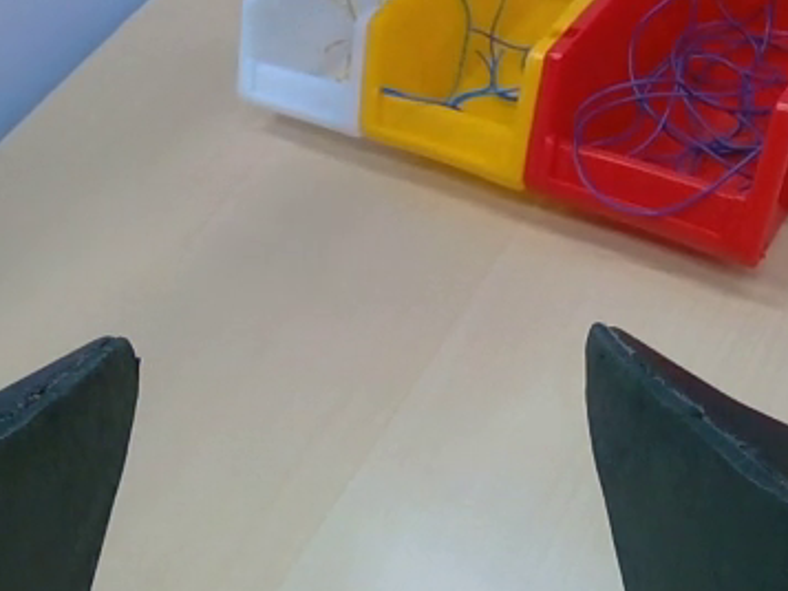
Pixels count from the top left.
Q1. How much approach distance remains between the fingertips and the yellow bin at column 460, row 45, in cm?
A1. 35.2 cm

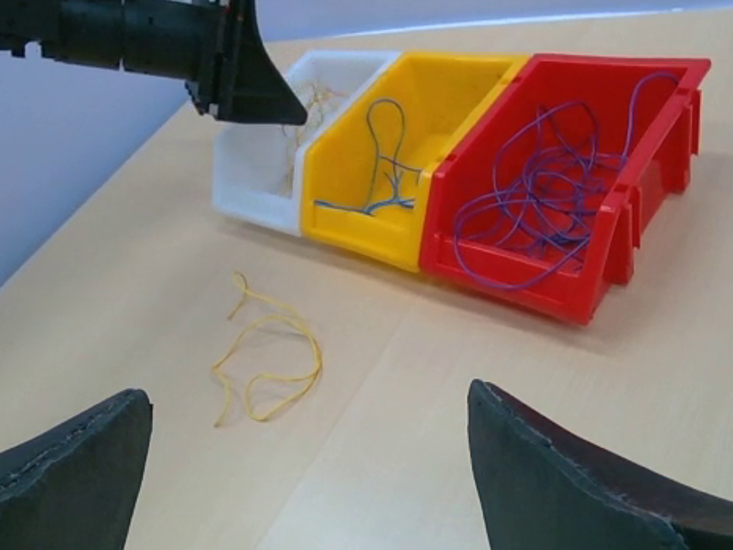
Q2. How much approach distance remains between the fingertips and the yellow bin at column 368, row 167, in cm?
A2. 35.2 cm

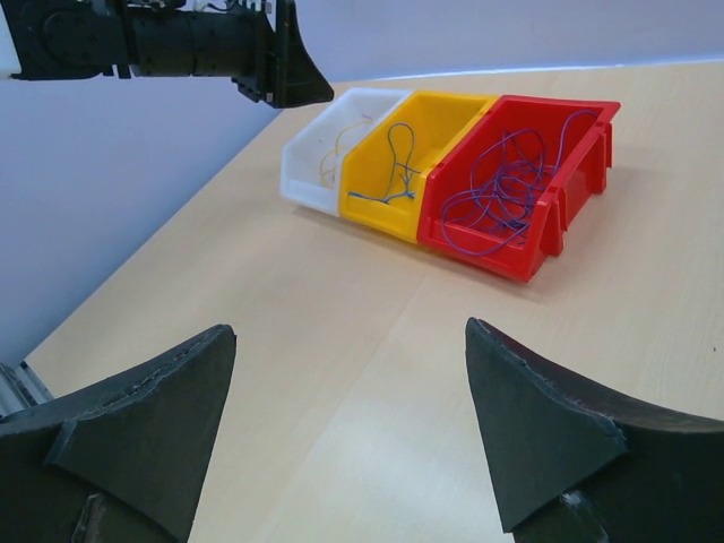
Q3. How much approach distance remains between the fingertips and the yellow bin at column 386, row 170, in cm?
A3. 36.0 cm

